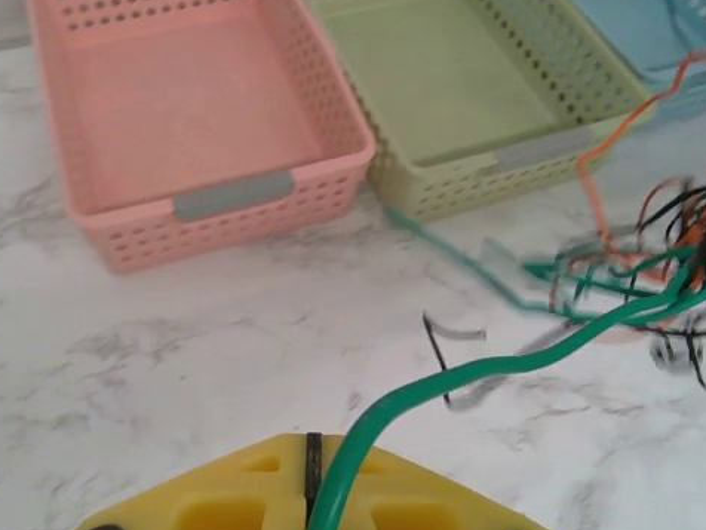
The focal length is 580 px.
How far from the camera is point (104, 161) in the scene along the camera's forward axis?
471 millimetres

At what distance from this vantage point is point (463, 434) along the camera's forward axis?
391 millimetres

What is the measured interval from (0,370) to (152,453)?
124 mm

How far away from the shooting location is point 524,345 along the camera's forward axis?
43.2cm

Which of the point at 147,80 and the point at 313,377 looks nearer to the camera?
the point at 313,377

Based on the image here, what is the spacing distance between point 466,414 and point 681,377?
0.539ft

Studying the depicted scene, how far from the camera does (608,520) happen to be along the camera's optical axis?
373 mm

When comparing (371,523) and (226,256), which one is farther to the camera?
(226,256)

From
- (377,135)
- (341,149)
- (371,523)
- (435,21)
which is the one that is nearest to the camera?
(371,523)

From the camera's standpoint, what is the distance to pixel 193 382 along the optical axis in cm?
38.8

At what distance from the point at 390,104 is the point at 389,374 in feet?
0.854

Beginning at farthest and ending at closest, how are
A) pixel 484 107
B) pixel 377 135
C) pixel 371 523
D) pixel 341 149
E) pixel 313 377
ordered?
1. pixel 484 107
2. pixel 341 149
3. pixel 377 135
4. pixel 313 377
5. pixel 371 523

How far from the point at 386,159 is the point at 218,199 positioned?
0.439 feet

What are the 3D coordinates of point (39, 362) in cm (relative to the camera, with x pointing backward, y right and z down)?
(-38.3, -21.8, 6.8)

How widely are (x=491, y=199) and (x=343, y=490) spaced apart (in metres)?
0.435

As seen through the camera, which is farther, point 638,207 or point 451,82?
point 451,82

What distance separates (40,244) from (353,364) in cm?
25.8

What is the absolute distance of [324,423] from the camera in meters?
0.384

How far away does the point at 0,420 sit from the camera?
1.180 ft

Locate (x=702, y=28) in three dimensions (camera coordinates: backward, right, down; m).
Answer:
(-0.627, 0.357, -0.241)

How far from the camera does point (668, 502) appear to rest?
1.256 ft

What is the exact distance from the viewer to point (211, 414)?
0.378 metres

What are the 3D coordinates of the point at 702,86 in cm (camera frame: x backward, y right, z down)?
(-51.6, 29.5, -15.0)
